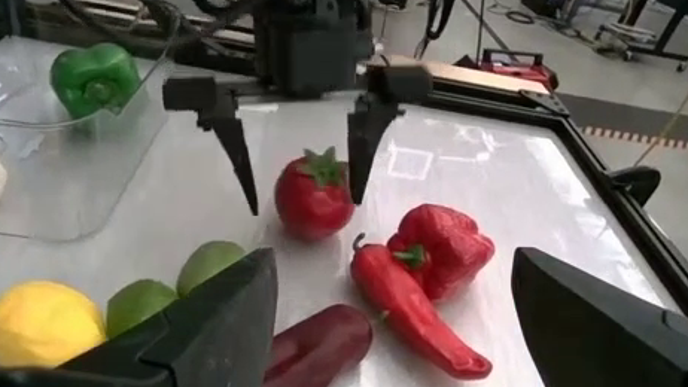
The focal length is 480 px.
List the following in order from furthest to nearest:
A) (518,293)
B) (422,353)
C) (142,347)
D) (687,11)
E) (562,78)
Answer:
(687,11)
(562,78)
(422,353)
(518,293)
(142,347)

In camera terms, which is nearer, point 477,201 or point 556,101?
point 477,201

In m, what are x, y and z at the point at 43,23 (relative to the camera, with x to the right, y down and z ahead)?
(-0.364, -0.207, 0.581)

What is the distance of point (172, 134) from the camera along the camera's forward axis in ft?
1.623

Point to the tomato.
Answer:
[311,197]

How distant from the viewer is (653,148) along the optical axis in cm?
278.4

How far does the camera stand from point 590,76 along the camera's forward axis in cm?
363.1

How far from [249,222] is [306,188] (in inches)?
3.08

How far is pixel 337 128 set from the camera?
0.573 m

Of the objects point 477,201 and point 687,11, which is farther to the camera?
point 687,11

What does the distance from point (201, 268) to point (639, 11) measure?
5260 mm

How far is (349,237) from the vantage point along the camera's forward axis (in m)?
0.427

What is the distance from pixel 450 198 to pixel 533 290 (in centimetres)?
41.8

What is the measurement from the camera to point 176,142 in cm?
48.5

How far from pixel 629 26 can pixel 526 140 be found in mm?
4796

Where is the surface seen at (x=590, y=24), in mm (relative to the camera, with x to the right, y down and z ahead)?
(2402, -1647, 4645)

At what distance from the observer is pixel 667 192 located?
7.981 feet

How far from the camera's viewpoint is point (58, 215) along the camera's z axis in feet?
1.238
